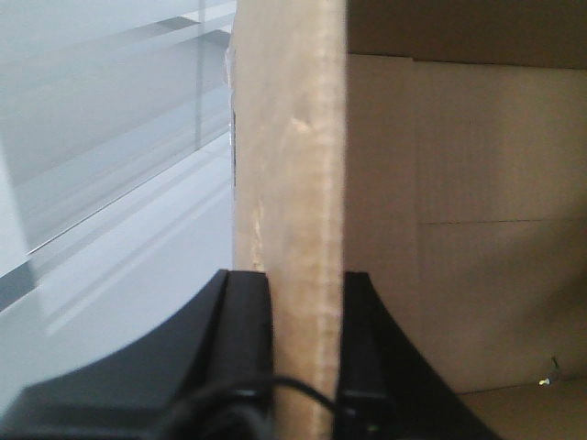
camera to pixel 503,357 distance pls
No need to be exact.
35 cm.

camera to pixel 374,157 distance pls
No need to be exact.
34 cm.

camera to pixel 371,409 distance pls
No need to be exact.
7 cm.

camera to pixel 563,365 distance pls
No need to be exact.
36 cm.

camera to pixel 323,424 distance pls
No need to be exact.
7 cm.

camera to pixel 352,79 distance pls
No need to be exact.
35 cm.

